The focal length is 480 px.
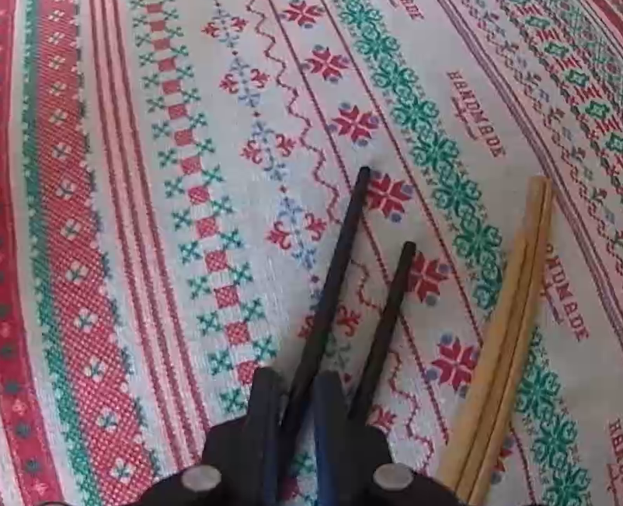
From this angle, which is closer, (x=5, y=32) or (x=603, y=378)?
(x=603, y=378)

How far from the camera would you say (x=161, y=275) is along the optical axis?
0.433 feet

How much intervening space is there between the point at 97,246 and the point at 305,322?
0.215 feet

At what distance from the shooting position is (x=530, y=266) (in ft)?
0.467

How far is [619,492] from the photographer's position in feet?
0.397

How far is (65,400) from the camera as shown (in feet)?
0.380

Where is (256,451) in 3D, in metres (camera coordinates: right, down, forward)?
(-0.010, 0.038, 0.086)

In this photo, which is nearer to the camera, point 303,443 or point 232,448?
point 232,448

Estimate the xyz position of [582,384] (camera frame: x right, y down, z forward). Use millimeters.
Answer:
(88, 42, 133)

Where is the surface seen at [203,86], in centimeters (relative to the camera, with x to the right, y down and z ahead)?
(-3.7, -5.8, 15.6)

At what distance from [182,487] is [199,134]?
0.364 feet

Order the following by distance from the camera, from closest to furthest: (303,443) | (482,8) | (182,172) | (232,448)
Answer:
1. (232,448)
2. (303,443)
3. (182,172)
4. (482,8)

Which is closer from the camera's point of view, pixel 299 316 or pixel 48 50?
pixel 299 316

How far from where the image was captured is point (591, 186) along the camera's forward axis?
6.43 inches

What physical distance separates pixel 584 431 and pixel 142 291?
0.472 feet

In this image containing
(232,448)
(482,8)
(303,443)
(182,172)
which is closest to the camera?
(232,448)

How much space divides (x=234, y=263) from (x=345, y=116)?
6.4 cm

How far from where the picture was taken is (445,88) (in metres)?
0.169

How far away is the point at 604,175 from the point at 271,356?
0.149 meters

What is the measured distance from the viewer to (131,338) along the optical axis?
0.124 meters

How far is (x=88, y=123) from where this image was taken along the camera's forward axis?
0.477 ft

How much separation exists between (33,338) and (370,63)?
0.489ft

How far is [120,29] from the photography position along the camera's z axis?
162 millimetres
